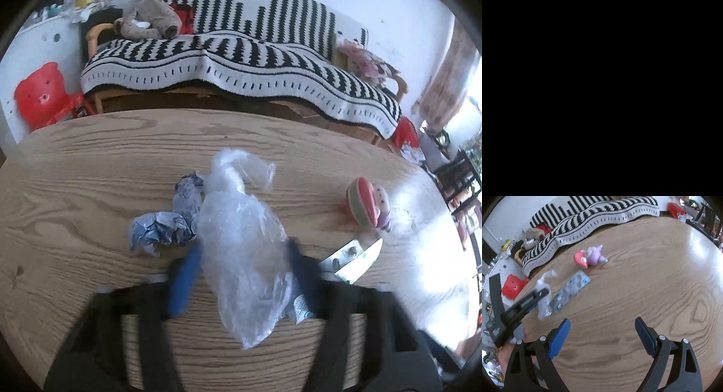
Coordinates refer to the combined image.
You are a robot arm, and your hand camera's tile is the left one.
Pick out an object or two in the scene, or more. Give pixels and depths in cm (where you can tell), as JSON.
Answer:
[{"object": "crumpled silver wrapper", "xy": [169, 223], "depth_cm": 11.5}, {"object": "wooden table", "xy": [90, 169], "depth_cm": 16.6}, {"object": "flat white blister pack", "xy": [355, 259]}, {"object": "clear plastic bag", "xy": [241, 241]}]

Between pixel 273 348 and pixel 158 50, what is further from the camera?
pixel 158 50

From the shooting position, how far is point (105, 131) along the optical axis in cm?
20.6

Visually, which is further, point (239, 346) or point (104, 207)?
point (104, 207)

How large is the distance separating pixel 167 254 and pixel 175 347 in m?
0.076

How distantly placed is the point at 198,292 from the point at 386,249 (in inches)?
8.49

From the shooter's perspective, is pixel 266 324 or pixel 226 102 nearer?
pixel 266 324

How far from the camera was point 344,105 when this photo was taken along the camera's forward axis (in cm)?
65.6

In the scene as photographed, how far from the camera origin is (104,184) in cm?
15.9

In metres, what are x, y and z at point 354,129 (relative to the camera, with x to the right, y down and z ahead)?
(0.573, -0.334, 0.766)

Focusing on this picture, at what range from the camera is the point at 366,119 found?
0.692 m

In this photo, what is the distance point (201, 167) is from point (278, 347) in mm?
185

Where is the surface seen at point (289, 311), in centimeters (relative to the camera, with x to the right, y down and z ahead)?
(2.6, 6.0, 8.1)

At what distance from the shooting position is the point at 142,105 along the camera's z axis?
66.8 centimetres

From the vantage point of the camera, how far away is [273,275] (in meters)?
0.086

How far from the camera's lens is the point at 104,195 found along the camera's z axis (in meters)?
0.152

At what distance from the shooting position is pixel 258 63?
1.843ft

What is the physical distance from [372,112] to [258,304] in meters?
0.969
